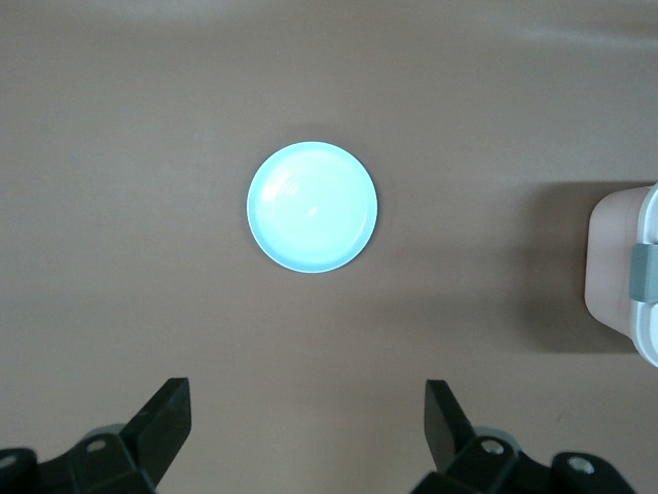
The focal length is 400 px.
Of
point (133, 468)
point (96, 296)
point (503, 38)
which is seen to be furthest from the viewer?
point (96, 296)

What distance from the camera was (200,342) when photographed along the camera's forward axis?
607 millimetres

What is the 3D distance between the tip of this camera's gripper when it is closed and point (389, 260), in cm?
44.2

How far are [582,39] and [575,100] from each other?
83 mm

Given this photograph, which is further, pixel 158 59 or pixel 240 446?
pixel 240 446

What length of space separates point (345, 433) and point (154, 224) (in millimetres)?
432

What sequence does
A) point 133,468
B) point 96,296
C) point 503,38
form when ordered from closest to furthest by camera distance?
1. point 133,468
2. point 503,38
3. point 96,296

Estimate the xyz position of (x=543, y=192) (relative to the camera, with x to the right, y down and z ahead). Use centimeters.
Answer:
(31.0, -8.6, 58.1)

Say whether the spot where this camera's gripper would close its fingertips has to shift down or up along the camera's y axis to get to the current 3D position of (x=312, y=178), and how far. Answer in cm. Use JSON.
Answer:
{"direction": "up", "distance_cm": 16.7}

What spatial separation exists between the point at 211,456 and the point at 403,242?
0.450m

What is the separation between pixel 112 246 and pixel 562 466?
63.2 centimetres

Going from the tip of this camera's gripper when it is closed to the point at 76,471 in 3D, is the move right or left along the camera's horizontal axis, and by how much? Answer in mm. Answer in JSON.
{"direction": "left", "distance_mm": 52}

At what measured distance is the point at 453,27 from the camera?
559mm

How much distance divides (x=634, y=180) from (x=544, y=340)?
0.268 metres

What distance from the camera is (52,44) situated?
565 mm

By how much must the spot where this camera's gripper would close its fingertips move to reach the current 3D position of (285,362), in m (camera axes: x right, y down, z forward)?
(-0.061, 0.108, 0.445)

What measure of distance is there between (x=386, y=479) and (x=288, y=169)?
50.3cm

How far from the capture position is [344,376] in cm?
61.0

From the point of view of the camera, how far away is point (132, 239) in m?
0.592

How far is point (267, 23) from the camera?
1.839ft

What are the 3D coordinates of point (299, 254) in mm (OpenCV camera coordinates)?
(-48, 5, 588)

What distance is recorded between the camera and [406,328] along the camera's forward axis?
60.2cm

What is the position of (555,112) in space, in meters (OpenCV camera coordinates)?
(0.322, -0.200, 0.569)

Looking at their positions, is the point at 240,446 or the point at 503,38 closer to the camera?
the point at 503,38

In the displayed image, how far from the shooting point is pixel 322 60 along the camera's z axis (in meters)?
0.565

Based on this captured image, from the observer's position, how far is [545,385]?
23.99 inches
